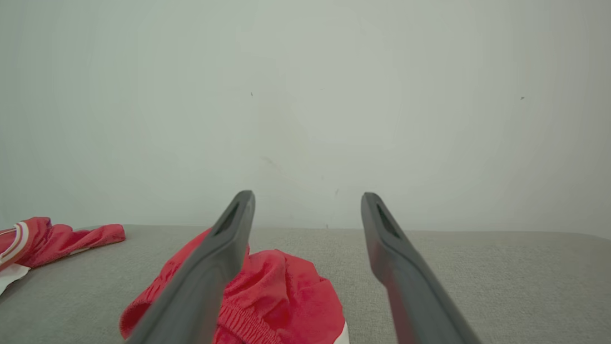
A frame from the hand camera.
The point at (25,100) has a depth from the camera of 74.8 centimeters.
The point at (540,160) has a depth from the camera of 52.0 centimeters.
The point at (316,169) has a depth from the camera of 62.6 centimeters.
